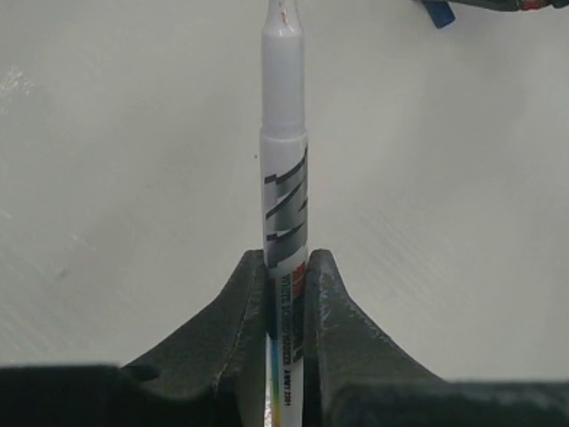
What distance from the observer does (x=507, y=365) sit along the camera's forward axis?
0.277m

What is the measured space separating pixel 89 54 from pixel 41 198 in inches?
2.36

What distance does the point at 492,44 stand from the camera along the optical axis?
0.313 metres

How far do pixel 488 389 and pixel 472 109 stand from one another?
0.287m

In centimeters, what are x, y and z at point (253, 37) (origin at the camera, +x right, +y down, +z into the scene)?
(-1.4, -8.0, 25.3)

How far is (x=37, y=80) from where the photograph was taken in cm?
21.5

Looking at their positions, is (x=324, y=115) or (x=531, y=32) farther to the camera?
(x=531, y=32)

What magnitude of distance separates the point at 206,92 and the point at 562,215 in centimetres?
21.0

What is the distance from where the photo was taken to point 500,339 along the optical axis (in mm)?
278

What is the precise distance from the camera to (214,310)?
10.6 cm

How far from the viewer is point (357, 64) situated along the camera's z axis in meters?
0.273

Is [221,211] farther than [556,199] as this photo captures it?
No

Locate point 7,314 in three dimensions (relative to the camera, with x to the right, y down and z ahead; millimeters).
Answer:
(-93, 34, 199)

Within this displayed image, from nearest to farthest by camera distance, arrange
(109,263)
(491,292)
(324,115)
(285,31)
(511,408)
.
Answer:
(511,408) → (285,31) → (109,263) → (324,115) → (491,292)

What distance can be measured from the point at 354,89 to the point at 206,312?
0.190 m

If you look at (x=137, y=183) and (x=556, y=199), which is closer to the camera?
(x=137, y=183)

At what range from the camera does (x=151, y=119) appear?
9.02 inches

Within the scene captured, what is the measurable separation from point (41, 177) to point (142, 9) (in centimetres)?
8.2

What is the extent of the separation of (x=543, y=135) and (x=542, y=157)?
1.4 centimetres

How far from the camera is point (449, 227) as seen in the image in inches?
10.94

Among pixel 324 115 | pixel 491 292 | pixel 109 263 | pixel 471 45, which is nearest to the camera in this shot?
pixel 109 263

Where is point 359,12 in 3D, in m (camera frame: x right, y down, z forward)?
(0.038, -0.103, 0.279)

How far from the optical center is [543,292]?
295 millimetres
